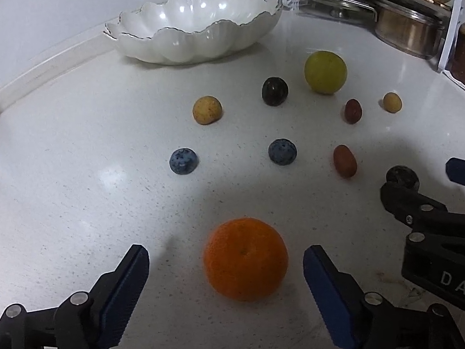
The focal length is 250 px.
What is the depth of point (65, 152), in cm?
23.4
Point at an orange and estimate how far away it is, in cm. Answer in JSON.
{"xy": [245, 254], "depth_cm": 11.9}
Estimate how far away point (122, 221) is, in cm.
17.5
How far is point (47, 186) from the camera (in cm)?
20.5
